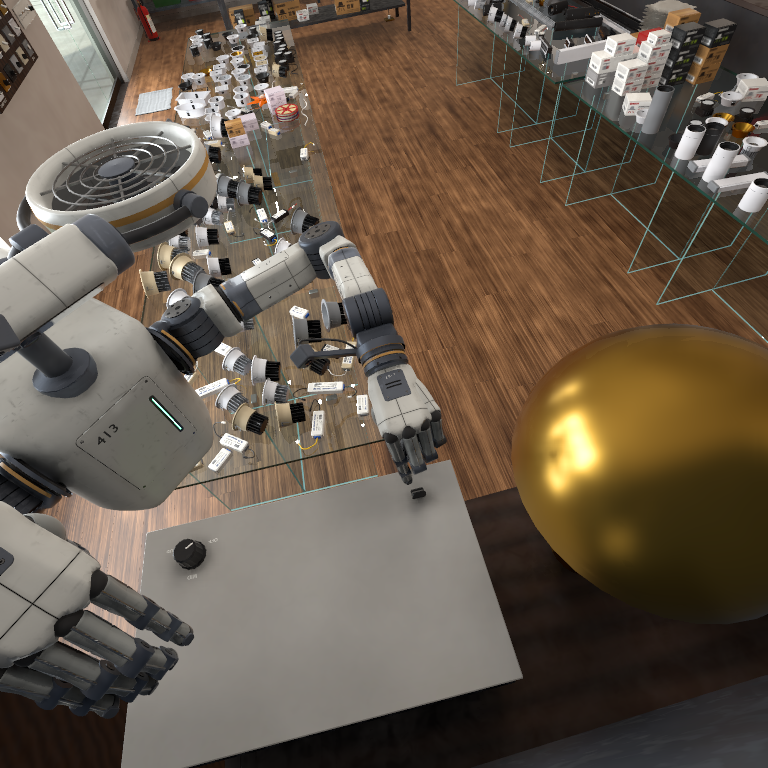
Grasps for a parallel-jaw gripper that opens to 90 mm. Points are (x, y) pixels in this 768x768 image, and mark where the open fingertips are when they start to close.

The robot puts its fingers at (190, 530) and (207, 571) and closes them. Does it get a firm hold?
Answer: Yes

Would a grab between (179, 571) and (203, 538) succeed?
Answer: Yes

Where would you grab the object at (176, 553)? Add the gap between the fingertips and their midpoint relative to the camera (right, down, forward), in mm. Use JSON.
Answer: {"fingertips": [[179, 575], [206, 536]], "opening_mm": 54, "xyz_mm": [-251, 225, 576]}

